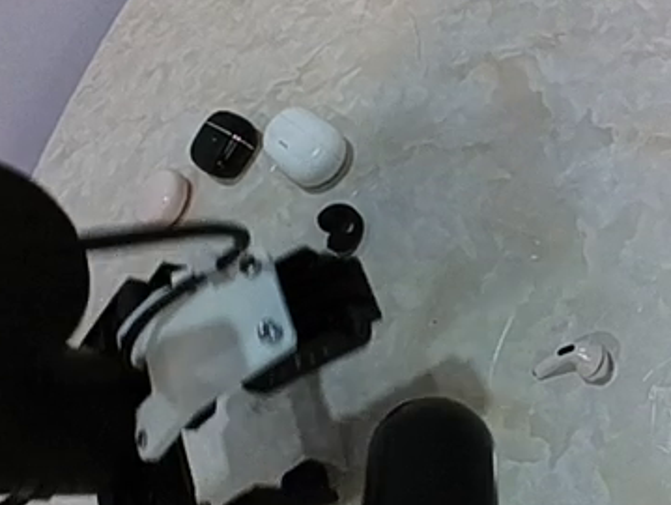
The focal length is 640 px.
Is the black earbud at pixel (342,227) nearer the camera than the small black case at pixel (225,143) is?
Yes
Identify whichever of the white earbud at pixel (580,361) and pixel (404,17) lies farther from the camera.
Pixel (404,17)
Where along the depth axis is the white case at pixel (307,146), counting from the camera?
Approx. 36.7 centimeters
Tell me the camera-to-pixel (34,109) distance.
Approx. 71.0 centimeters
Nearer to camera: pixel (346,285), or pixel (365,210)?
Pixel (346,285)
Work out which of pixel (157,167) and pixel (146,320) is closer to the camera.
Pixel (146,320)
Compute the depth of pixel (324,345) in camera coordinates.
Approx. 20.1 centimeters
